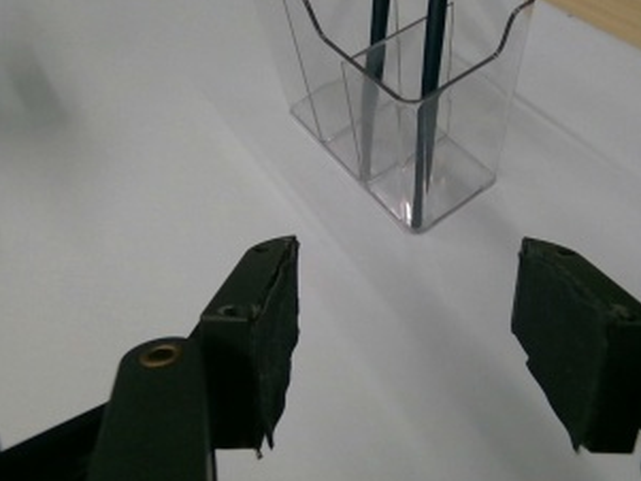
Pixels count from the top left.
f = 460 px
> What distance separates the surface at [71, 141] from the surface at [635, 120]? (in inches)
13.9 inches or so.
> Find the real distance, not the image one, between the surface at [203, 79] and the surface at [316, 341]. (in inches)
It's about 8.4 inches.
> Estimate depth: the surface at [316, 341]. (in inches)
Depth: 8.3 inches.
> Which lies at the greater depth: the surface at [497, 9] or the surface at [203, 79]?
I think the surface at [203, 79].
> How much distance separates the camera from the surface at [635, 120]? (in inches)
The surface at [635, 120] sits about 9.6 inches away.
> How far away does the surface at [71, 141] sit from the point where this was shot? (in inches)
The depth is 12.7 inches.
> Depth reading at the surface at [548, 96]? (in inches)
Roughly 10.4 inches.
